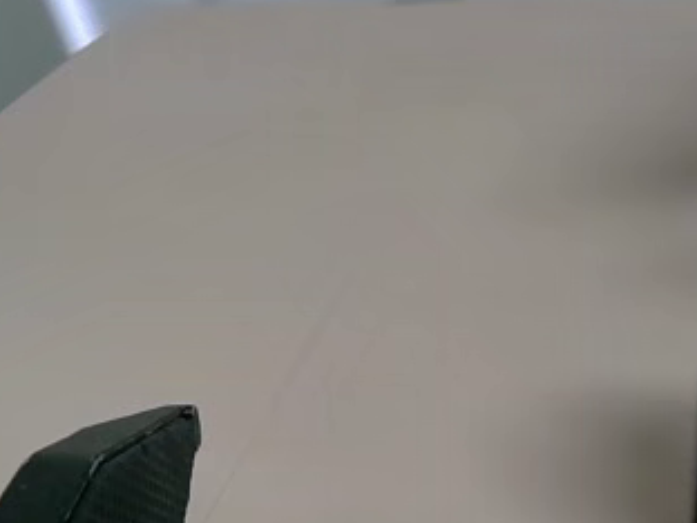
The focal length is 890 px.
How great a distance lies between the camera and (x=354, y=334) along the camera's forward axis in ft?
1.424

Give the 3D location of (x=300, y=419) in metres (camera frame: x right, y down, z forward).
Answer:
(-0.021, 0.071, 0.395)

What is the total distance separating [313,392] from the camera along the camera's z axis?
406 mm

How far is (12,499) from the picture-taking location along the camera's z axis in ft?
0.237

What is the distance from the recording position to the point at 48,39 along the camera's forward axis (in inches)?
39.29

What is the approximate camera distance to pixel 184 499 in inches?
3.90

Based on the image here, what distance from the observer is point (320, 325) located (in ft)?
1.456

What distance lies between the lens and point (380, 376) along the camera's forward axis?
40.6 centimetres

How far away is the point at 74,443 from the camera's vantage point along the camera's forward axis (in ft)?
0.276

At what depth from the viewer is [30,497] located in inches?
2.85
